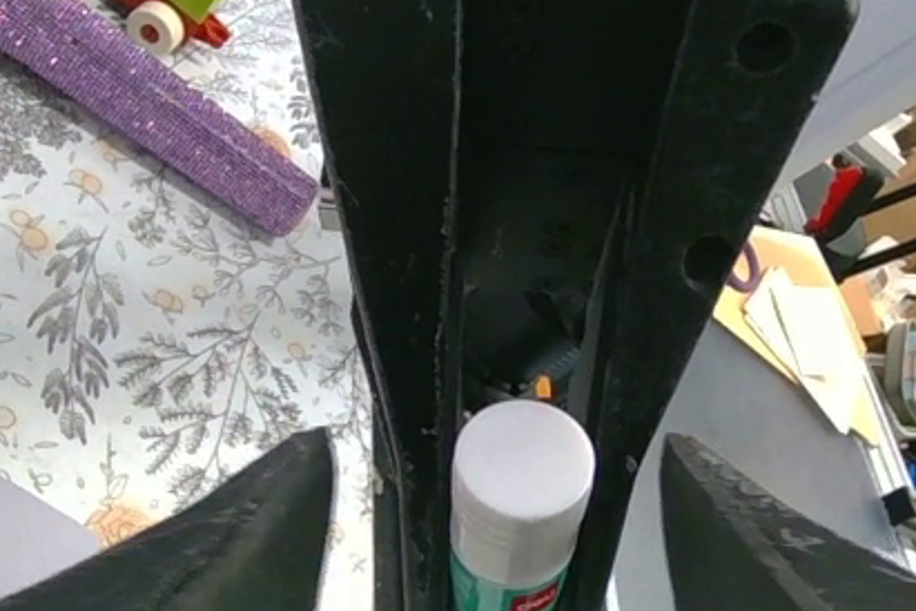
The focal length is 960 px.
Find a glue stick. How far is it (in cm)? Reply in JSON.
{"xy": [524, 447], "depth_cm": 13.7}
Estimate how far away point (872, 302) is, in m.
3.015
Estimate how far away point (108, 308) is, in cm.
41.5
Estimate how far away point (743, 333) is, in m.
0.829
